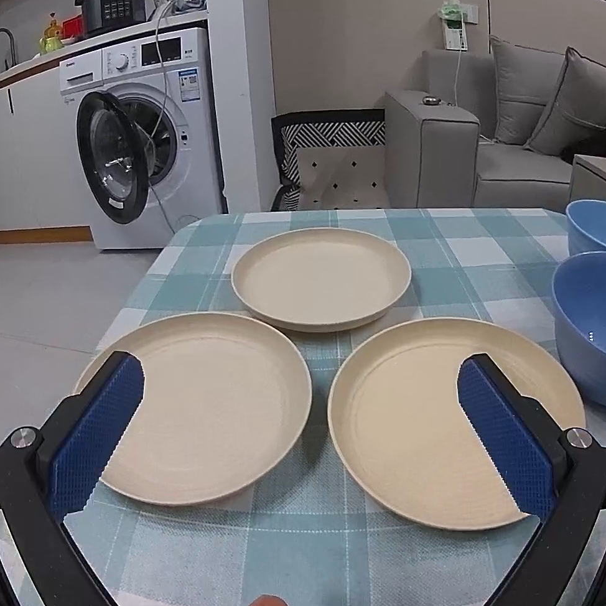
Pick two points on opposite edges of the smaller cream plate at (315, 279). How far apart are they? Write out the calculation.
True size ~ 19.6 cm
Edges: (231, 279), (410, 279)
Size in the image = 410 - 231 = 179 px
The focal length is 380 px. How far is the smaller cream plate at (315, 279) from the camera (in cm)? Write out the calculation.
Distance from the camera = focal length * true size / size in the image = 380 * 19.6 / 179 = 41.6 cm
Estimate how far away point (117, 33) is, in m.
1.12
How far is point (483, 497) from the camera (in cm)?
19.1
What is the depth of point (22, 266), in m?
1.48
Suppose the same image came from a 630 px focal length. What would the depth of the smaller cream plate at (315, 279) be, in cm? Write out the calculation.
Distance from the camera = focal length * true size / size in the image = 630 * 19.6 / 179 = 69.0 cm
